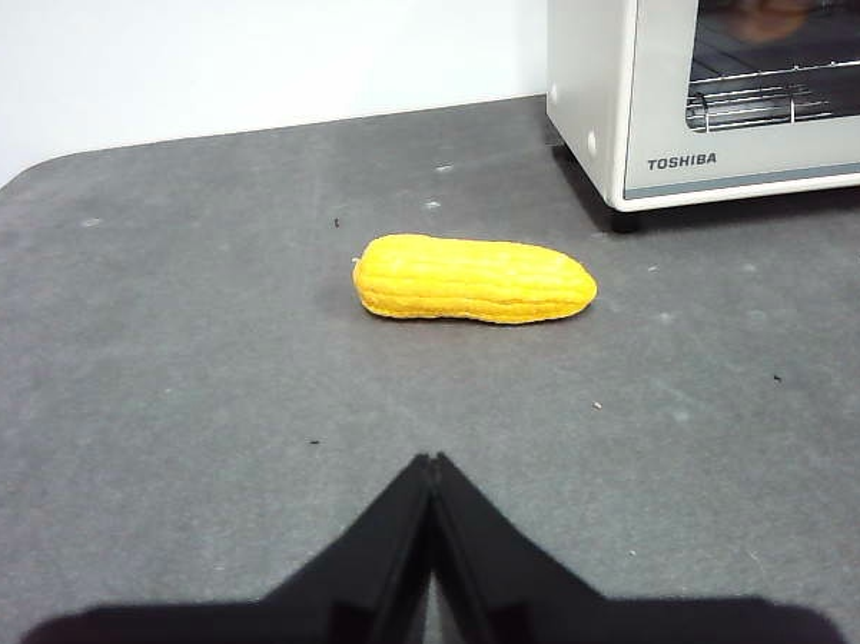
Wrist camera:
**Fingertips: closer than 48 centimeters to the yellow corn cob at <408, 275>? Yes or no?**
yes

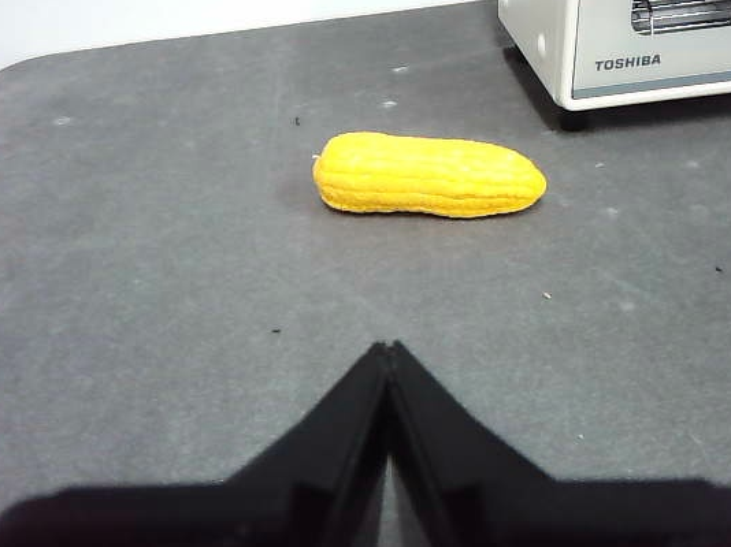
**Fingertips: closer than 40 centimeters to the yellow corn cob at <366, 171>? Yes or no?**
yes

